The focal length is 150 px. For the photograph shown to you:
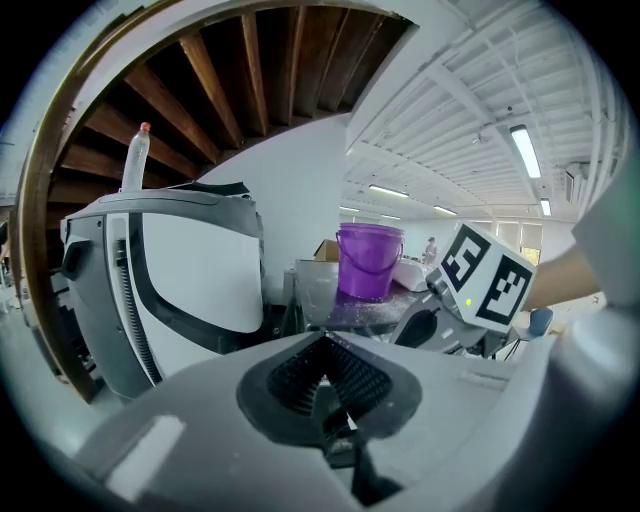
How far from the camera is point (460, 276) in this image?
0.349ft

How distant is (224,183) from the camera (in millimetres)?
1249

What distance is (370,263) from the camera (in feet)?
1.03

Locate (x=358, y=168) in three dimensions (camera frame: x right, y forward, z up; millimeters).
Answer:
(810, 2930, 1920)

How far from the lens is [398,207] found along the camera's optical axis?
4684 millimetres

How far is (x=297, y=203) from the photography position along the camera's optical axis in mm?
1494

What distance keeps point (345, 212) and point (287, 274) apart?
4.72 m

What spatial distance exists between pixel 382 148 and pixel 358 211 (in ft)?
9.74

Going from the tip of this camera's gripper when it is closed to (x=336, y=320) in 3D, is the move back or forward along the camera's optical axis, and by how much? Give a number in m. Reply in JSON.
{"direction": "forward", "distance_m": 0.121}

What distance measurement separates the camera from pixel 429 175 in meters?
2.48

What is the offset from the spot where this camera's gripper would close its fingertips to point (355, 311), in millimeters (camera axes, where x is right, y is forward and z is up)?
(56, 156, -46)

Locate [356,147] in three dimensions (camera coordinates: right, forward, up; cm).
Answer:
(56.5, 205.4, 174.6)

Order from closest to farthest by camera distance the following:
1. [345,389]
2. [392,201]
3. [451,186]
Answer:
[345,389]
[451,186]
[392,201]

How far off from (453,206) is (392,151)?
3353 mm

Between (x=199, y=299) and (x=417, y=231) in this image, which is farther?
(x=417, y=231)

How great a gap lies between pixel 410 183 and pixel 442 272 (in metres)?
4.01

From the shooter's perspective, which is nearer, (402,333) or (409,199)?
(402,333)

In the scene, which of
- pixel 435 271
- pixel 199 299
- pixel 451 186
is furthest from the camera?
pixel 451 186

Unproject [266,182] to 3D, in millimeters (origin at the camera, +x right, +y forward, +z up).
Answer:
(-535, 1359, 744)

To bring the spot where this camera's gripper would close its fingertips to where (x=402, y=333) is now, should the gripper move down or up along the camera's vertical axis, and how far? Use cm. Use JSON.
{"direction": "down", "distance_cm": 4.8}

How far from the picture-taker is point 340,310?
26.5 centimetres

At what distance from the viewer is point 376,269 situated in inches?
12.53

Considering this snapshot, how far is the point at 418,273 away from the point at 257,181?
152.7 cm

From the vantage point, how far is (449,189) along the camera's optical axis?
2.71 m

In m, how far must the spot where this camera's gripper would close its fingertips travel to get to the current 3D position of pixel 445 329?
0.12

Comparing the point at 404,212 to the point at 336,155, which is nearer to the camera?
the point at 336,155

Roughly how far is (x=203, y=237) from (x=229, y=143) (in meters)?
1.40
